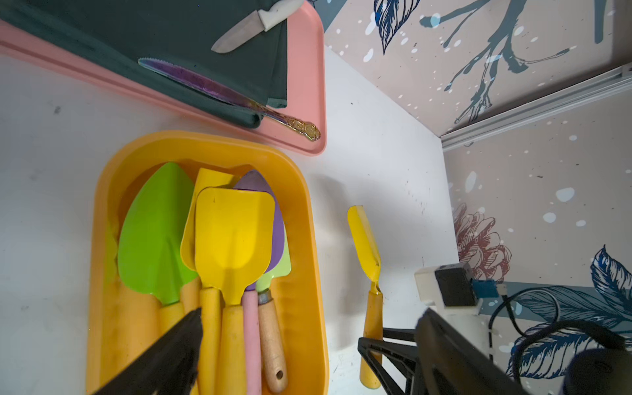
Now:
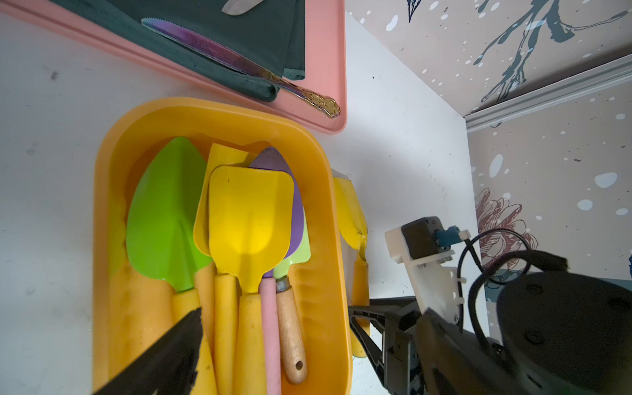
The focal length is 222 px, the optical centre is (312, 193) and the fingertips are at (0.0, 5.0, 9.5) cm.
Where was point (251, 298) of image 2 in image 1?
[233, 309]
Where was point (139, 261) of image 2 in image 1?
[128, 276]
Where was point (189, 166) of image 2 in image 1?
[178, 189]
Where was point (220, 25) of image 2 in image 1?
[210, 62]
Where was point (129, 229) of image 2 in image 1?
[120, 247]
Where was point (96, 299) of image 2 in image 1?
[91, 309]
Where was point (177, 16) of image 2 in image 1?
[171, 55]
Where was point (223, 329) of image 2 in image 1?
[207, 339]
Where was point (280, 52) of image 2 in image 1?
[264, 84]
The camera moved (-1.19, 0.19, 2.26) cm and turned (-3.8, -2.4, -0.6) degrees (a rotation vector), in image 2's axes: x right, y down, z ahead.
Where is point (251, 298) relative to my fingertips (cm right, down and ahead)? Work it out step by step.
Match in image 1: (233, 309)
Lens distortion: small
With the camera's turn undone = (233, 309) rotated by (3.8, 2.4, 0.6) degrees = (245, 289)
Disparity in y = 289 - 298 = -9 px, too small to triangulate
Estimated depth ≈ 17.7 cm
Right of the camera ≈ -4.9 cm
Down from the camera ≈ 7.8 cm
Offset = (right, down, depth) - fingertips = (-4.9, 7.8, 17.7) - (0.0, 5.0, 9.5) = (-4.9, 2.8, 8.2) cm
Between the fingers? no
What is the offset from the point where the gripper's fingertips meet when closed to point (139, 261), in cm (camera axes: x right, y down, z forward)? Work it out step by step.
Match in image 1: (128, 276)
Lens distortion: small
With the camera's turn undone = (128, 276) rotated by (3.8, 2.4, 0.6) degrees = (146, 255)
Disparity in x = 146 - 139 = 7 px, too small to triangulate
Estimated depth ≈ 14.8 cm
Right of the camera ≈ -11.6 cm
Down from the camera ≈ 4.3 cm
Offset = (right, down, depth) - fingertips = (-11.6, 4.3, 14.8) - (0.0, 5.0, 9.5) = (-11.6, -0.7, 5.3) cm
Between the fingers? no
